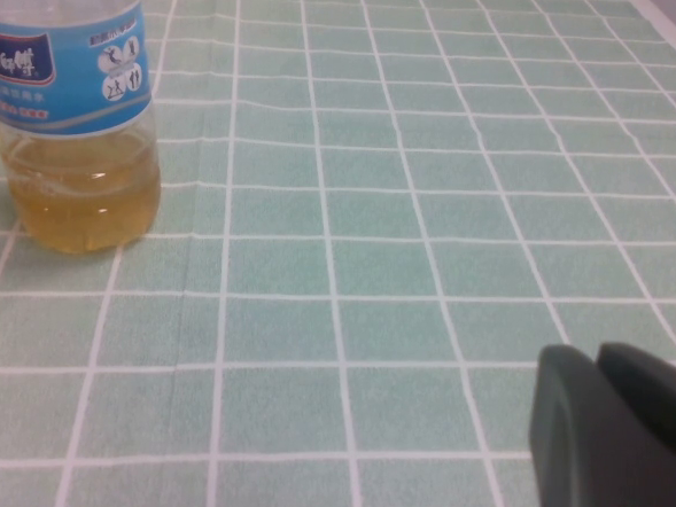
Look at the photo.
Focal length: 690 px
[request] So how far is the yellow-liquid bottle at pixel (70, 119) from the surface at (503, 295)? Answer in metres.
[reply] around 0.163 metres
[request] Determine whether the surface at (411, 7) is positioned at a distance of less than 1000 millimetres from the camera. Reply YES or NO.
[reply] YES
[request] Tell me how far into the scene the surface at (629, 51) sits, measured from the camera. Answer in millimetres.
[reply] around 445 millimetres
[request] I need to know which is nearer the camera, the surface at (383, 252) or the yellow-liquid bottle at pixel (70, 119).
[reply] the yellow-liquid bottle at pixel (70, 119)
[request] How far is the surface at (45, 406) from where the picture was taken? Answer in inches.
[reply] around 8.2 inches
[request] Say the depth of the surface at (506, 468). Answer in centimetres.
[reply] around 20.3 centimetres
